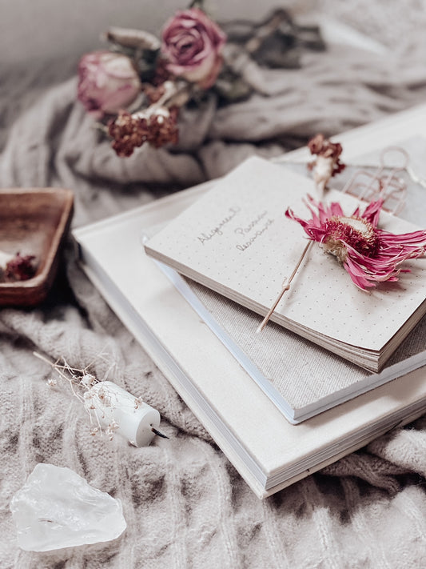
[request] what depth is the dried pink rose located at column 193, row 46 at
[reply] 62.8 cm
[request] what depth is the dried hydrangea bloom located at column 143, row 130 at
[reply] 56.0 cm
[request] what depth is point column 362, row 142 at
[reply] 64.3 cm
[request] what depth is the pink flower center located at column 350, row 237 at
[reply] 46.9 cm
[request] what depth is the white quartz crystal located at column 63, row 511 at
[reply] 43.0 cm
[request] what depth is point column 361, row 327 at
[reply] 44.7 cm
